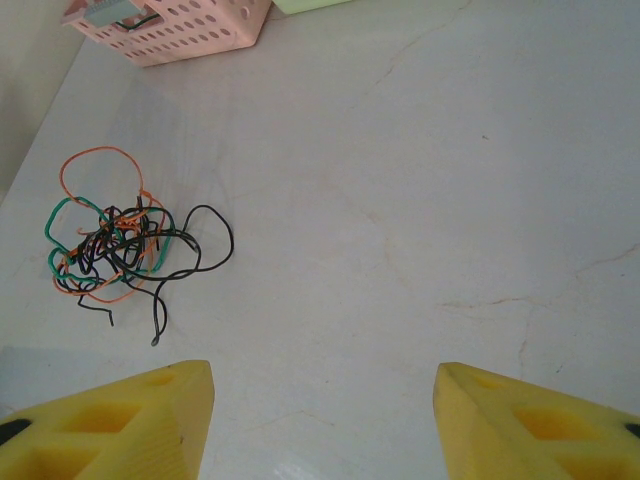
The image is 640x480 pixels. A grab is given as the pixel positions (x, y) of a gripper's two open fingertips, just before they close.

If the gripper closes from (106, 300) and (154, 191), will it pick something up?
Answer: Yes

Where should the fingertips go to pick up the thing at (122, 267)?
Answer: [[109, 302], [156, 191]]

